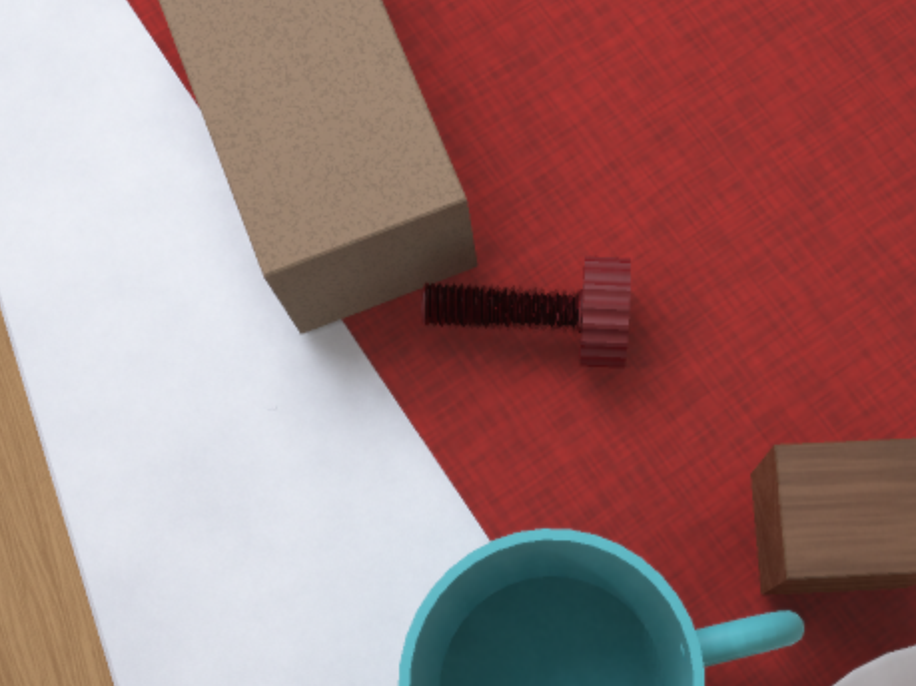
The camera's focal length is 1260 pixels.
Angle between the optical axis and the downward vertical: 17 deg
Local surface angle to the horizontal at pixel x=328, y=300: 90 deg
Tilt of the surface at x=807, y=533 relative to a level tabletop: 0 deg
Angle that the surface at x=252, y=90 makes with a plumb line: 90 deg
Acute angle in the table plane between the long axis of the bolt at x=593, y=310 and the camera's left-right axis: 4 deg
